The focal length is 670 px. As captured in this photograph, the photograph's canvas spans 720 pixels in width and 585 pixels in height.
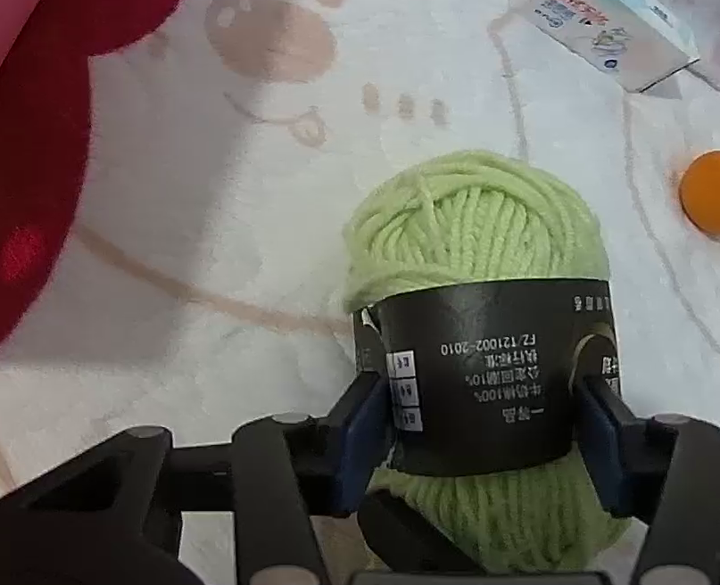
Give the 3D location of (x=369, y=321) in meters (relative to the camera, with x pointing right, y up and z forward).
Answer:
(0.002, -0.007, 0.152)

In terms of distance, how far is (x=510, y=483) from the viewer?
13.9 centimetres

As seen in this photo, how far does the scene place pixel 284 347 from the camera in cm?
18.9

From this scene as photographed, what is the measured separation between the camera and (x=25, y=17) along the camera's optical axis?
16.9 centimetres

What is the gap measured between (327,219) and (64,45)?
0.330 ft

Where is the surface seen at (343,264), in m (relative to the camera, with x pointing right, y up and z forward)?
(-0.005, 0.009, 0.205)

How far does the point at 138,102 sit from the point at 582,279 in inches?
5.40

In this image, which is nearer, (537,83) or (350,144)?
(350,144)

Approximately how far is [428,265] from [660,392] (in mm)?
151

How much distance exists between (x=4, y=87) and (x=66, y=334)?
0.074 meters

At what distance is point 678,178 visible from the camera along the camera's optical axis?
0.947 feet

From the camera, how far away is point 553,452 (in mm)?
137

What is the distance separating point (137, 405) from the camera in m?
0.167

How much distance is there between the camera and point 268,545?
0.072 meters

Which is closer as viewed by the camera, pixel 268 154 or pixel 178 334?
pixel 178 334

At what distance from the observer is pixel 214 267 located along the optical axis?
0.614 feet

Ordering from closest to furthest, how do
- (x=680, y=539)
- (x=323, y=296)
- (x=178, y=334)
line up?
(x=680, y=539) → (x=178, y=334) → (x=323, y=296)

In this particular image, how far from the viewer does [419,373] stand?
0.458 ft

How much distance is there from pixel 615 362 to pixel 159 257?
4.84 inches

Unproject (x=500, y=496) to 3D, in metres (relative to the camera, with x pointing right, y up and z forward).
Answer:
(0.029, -0.045, 0.139)

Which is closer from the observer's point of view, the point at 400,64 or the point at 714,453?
the point at 714,453

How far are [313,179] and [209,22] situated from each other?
0.065 meters

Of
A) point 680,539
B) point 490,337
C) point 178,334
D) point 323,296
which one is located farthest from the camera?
point 323,296
